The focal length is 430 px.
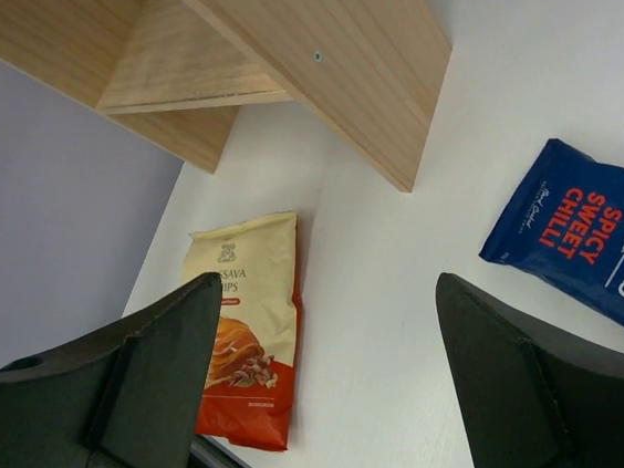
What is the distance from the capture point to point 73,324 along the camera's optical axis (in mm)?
773

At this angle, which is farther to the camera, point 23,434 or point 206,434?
point 206,434

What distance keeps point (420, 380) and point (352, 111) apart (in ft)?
0.89

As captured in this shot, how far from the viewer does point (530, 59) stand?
463 mm

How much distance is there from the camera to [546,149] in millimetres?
405

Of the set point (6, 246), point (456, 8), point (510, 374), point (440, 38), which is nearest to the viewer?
point (510, 374)

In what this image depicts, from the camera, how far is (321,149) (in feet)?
2.02

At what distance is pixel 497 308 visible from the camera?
0.10m

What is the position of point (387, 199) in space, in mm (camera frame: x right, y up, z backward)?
(91, 42, -519)

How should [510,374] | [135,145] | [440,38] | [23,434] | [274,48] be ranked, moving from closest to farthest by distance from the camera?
[23,434], [510,374], [274,48], [440,38], [135,145]

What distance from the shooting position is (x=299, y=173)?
0.63m

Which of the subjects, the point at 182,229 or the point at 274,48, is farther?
the point at 182,229

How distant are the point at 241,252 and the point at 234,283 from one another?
40 millimetres

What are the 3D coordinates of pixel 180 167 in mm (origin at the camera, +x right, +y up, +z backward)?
(-263, 134, -880)

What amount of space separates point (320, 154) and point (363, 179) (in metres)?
0.09

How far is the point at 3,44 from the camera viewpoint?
510 millimetres

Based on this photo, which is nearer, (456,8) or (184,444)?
(184,444)

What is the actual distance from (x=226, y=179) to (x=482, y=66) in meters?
0.43

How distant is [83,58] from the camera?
22.59 inches

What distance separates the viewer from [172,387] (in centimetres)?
10.6

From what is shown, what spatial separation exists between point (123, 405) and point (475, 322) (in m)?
0.08

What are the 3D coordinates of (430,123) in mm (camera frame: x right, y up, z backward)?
(144, 134, -514)

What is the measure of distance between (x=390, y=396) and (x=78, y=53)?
0.57 meters
